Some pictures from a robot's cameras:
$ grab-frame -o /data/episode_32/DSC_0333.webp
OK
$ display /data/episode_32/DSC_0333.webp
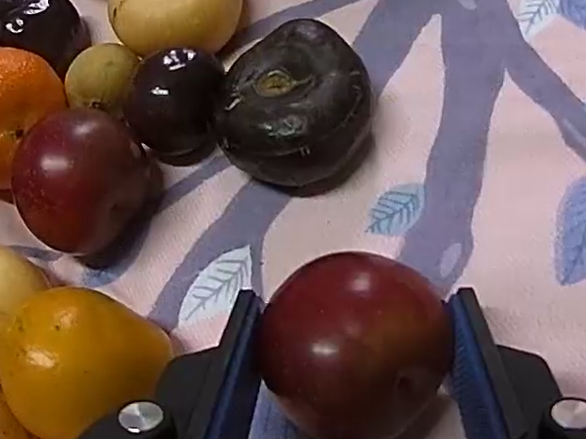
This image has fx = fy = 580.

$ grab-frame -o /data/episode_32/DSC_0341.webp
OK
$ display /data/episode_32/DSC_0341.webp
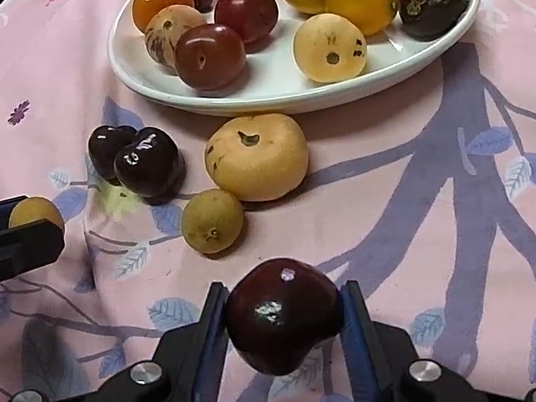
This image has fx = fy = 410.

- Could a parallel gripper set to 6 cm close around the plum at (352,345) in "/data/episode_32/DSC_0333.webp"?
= Yes
